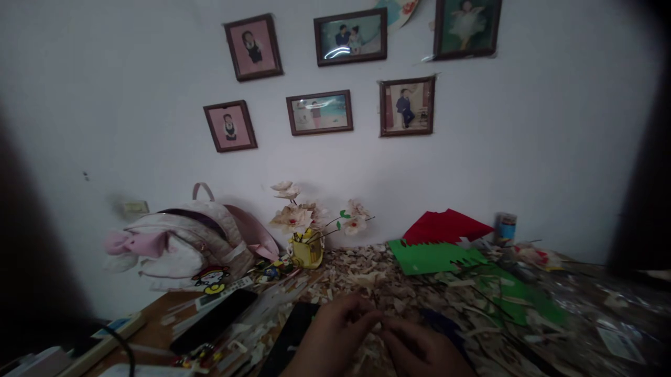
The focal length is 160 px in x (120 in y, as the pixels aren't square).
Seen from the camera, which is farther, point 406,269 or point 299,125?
point 299,125

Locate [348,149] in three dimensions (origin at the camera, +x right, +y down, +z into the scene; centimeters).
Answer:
(4.2, -16.2, 53.7)

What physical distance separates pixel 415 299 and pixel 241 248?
0.509m

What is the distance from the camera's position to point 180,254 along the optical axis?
1.205ft

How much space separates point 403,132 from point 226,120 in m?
0.593

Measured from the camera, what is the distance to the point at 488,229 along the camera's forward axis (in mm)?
552

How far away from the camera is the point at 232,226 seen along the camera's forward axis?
49.5cm

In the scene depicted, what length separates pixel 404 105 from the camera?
0.485 metres

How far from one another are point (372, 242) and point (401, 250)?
0.347ft

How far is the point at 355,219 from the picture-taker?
467 millimetres

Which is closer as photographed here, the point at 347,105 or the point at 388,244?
the point at 347,105

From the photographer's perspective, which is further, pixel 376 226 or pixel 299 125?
pixel 376 226

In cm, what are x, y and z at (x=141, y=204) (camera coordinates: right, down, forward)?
(-81.0, 9.9, 68.7)

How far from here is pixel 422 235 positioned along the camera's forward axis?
573 mm

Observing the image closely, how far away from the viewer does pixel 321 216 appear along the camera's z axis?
1.214 feet

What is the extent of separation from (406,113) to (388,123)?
0.198 ft

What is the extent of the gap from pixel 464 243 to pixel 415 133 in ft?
1.751

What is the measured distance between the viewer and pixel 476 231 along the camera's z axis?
1.843 feet

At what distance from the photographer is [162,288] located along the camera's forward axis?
0.408 meters

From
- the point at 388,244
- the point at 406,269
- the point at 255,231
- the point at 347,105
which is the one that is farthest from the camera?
the point at 255,231

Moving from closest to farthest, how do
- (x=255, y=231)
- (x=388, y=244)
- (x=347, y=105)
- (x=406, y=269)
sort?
1. (x=406, y=269)
2. (x=347, y=105)
3. (x=388, y=244)
4. (x=255, y=231)

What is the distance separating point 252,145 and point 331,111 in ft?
1.017

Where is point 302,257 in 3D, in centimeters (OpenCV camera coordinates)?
(-10.5, 29.7, 51.6)
